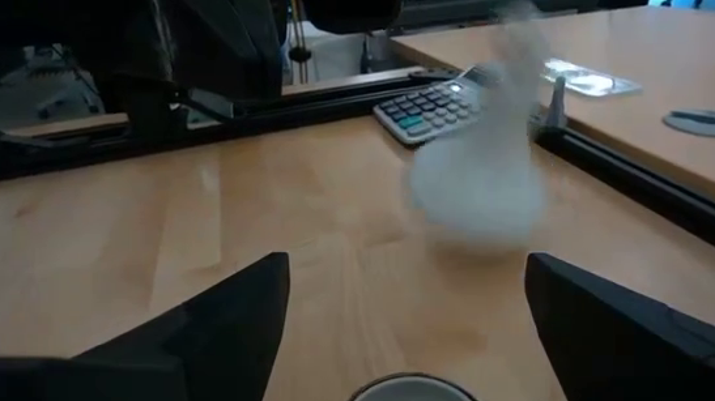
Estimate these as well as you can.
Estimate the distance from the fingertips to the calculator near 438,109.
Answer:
Estimated at 36.4 cm.
